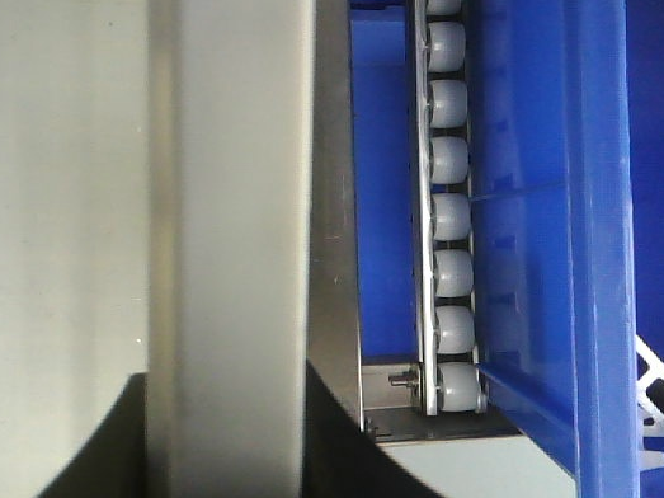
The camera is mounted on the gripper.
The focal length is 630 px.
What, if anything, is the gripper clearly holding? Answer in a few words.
Nothing that can be clearly seen
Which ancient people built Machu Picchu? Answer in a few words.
The Inca
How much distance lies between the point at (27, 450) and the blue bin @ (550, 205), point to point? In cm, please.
~25.3 centimeters
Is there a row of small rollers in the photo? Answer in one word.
Yes
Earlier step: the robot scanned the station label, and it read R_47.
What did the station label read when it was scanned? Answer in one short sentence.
The station label read R_47.
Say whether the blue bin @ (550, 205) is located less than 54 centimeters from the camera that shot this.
Yes
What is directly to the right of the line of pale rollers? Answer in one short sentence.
A blue plastic wall is next to the rollers on their right.
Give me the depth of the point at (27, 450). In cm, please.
~29.0 centimeters
